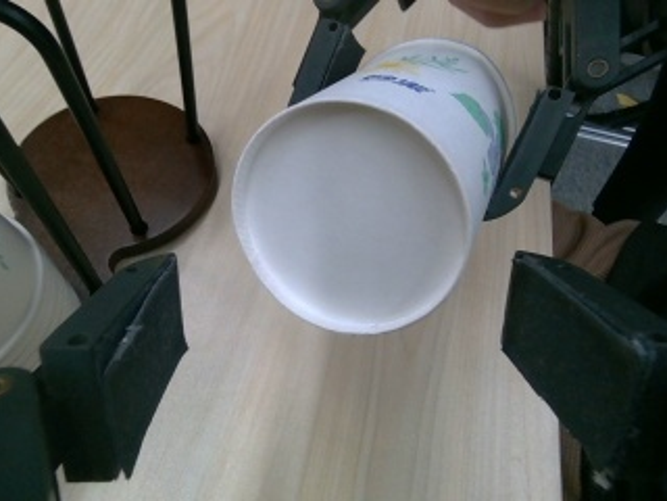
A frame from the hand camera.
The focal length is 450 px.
Estimate the distance between the camera and point (336, 385). [m] Round it. Number only.
=> 0.20
Point (572, 328) is how far from the camera, in m? Round it. Number only.
=> 0.07
need distance point (221, 374) to point (567, 403)
[m] Round it. Number only.
=> 0.15
Estimate depth: point (578, 236). [m] Round it. Number only.
=> 0.35
Please tell me the depth of point (613, 447) as seen from the camera. [m] Round it. Number only.
=> 0.07
